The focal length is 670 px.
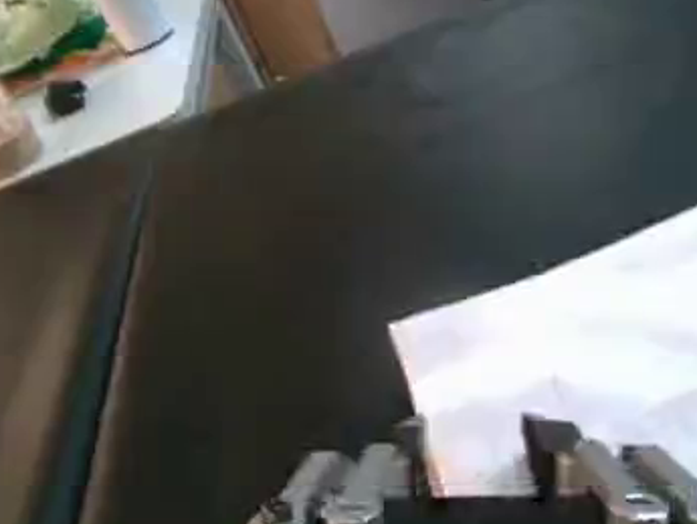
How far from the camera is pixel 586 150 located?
0.39 m

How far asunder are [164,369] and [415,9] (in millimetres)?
2697

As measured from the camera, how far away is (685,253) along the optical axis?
0.27 metres

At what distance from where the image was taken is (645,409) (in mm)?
219

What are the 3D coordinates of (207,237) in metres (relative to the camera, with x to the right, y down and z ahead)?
(-0.095, -0.016, 0.479)

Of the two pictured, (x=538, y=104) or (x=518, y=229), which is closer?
(x=518, y=229)

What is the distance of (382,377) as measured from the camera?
32.4 centimetres

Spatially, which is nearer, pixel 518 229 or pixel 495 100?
pixel 518 229

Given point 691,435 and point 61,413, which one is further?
point 61,413

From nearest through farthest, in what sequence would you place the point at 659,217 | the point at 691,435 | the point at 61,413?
the point at 691,435 < the point at 659,217 < the point at 61,413

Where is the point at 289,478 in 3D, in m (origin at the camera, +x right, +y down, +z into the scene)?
(-0.025, 0.097, 0.304)

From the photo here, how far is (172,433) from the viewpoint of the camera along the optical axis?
1.162 feet

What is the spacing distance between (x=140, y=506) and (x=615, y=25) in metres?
0.44

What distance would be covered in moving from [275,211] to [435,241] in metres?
0.13

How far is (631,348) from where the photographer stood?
0.784ft

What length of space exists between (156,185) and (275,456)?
1.035 feet

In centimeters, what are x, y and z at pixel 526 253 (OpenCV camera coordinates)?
(9.4, -0.4, 34.5)

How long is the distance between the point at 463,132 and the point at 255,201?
15.5 cm

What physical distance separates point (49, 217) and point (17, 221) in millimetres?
38

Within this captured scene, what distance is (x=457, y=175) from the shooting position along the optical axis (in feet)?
1.38

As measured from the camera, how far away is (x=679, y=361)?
0.749 ft

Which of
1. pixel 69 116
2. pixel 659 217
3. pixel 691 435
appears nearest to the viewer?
pixel 691 435

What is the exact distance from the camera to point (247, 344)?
0.38 metres
